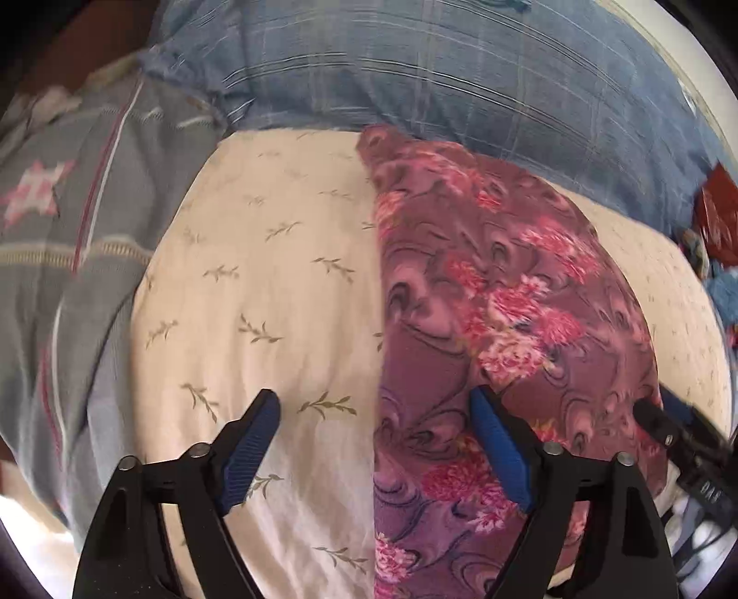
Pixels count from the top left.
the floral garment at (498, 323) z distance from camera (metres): 0.129
